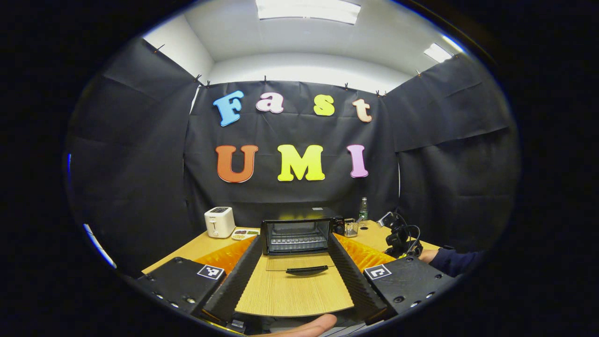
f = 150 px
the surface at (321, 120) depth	46.7 inches.
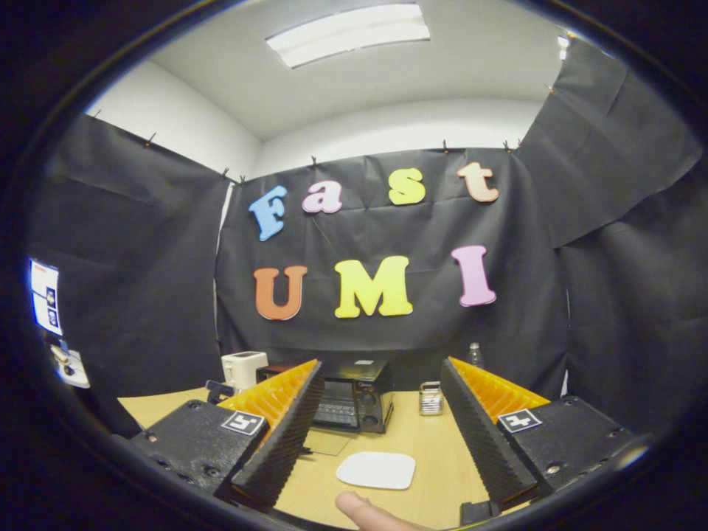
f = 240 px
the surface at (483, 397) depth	3.5 inches.
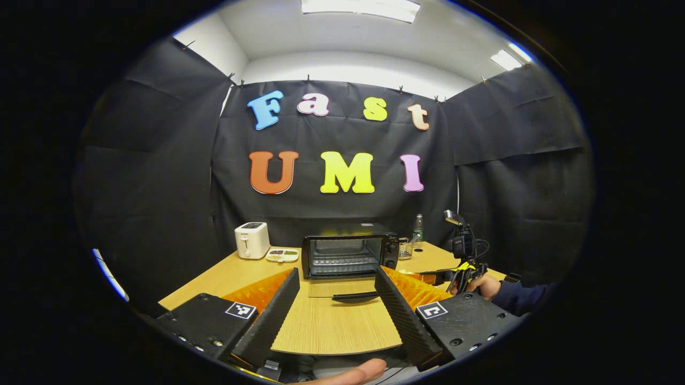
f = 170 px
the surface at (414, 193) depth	43.9 inches.
